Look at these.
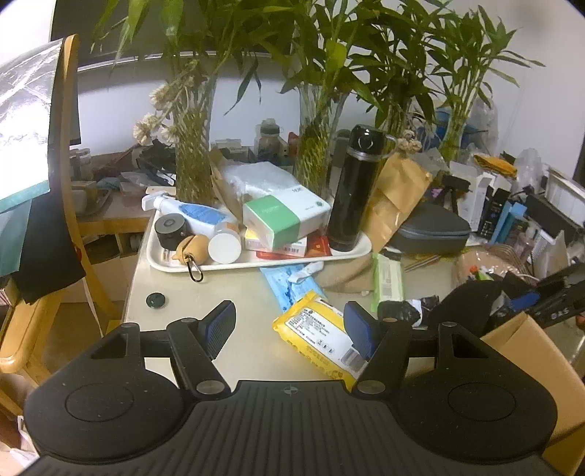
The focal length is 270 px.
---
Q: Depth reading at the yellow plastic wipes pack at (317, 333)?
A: Approximately 12.3 in.
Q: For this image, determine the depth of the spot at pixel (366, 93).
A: I'd estimate 17.0 in.
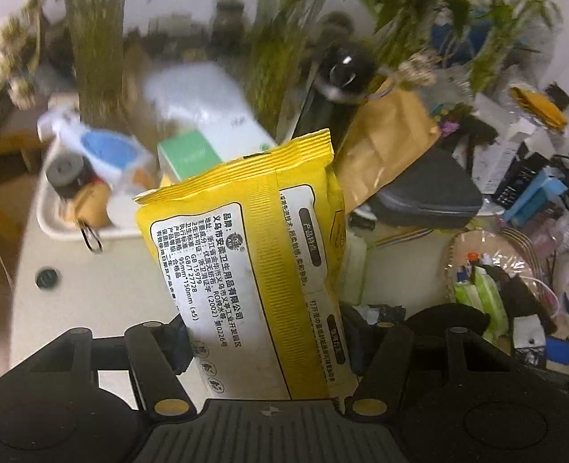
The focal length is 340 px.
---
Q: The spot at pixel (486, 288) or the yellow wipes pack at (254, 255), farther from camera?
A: The spot at pixel (486, 288), it's more distant.
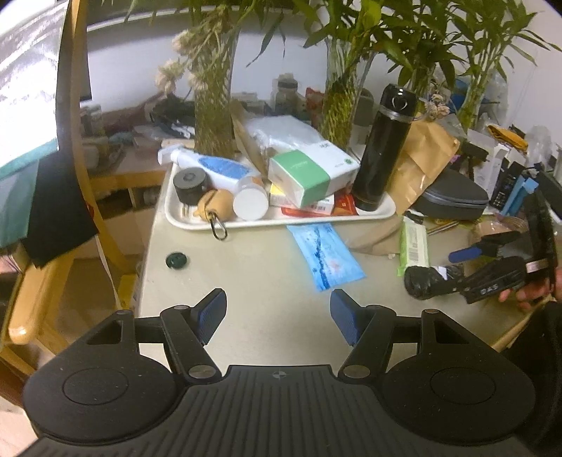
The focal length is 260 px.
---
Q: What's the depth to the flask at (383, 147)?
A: About 15.7 in from the camera.
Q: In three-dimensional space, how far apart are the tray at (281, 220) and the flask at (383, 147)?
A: Best guess: 8.4 in.
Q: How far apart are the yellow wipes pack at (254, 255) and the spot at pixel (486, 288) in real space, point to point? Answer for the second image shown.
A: approx 18.1 in
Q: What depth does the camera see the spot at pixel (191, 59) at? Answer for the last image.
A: Looks like 8.4 in.
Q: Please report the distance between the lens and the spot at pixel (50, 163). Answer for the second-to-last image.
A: Approximately 14.4 in.
